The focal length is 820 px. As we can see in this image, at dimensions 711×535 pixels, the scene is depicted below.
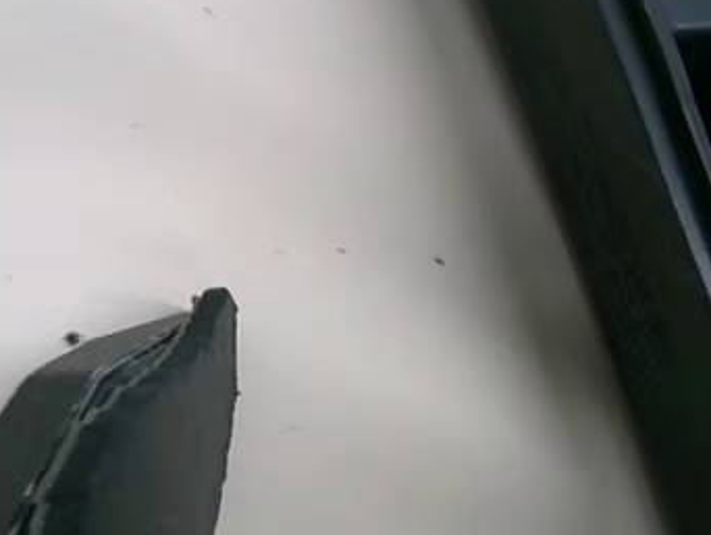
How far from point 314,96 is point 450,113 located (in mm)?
20

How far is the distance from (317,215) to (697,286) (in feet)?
0.161

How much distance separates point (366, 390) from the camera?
0.104 m

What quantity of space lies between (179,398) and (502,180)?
6.0 centimetres

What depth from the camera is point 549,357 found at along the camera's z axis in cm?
11.2

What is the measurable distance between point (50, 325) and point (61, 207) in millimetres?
14

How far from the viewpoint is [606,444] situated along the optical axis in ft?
0.365

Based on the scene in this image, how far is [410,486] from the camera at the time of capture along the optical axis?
0.102m

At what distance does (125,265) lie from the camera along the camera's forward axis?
0.332 feet

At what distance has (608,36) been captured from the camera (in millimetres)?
94

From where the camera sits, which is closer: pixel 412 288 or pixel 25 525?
pixel 25 525

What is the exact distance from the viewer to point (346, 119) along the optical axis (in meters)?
0.114

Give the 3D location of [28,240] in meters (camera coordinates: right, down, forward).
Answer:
(-0.037, -0.003, 0.099)

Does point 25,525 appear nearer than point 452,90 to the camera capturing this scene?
Yes

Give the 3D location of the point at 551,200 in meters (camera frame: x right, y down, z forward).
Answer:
(0.029, -0.010, 0.119)

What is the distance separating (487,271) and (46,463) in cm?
6.6

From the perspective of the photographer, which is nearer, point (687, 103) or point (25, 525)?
point (25, 525)

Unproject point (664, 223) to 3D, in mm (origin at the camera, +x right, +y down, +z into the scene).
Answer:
(37, -5, 93)

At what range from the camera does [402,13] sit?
122 millimetres

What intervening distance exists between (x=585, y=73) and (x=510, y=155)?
0.80 inches

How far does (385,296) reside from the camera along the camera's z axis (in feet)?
0.356
